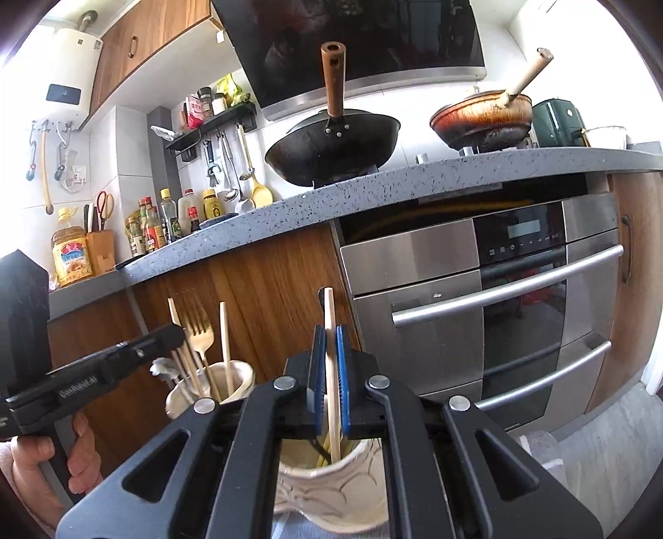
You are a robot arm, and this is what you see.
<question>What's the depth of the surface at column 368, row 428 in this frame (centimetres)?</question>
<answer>6.6 centimetres</answer>
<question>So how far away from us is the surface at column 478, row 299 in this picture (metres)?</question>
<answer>0.300 metres</answer>
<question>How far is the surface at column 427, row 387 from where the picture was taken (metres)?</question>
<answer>0.390 metres</answer>
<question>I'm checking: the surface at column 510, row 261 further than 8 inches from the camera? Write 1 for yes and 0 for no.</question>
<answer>1</answer>
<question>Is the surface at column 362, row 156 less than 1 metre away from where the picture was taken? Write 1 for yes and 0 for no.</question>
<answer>1</answer>
